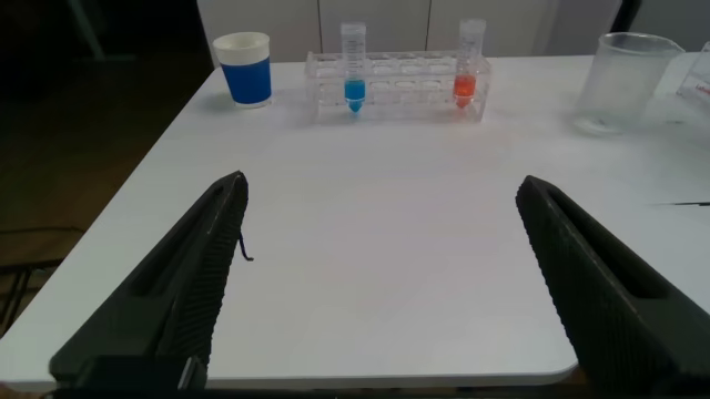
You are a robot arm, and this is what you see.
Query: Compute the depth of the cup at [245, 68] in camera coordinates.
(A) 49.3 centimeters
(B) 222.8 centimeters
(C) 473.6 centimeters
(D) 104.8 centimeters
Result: A
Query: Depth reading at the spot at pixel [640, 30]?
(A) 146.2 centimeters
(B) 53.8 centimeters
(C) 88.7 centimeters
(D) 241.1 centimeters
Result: A
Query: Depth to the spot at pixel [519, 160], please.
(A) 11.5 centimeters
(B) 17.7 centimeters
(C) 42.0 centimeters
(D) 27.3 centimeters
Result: C
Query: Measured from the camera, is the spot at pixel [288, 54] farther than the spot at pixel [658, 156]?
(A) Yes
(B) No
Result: A
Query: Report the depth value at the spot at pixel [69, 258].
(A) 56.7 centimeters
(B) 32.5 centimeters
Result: B
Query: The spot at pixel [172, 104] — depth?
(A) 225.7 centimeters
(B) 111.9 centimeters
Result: A
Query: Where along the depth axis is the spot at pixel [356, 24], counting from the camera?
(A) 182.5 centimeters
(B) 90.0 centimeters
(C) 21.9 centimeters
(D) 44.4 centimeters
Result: D
